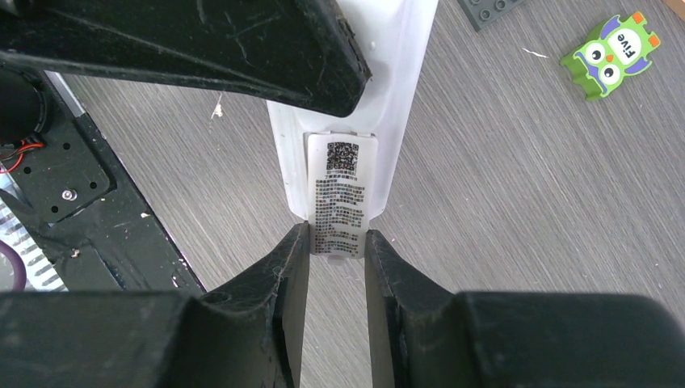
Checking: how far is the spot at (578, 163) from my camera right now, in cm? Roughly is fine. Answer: 33 centimetres.
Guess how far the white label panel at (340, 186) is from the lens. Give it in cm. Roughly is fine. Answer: 13 centimetres.
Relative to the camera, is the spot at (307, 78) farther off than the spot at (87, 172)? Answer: No.
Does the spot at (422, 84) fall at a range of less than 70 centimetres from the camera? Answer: Yes.
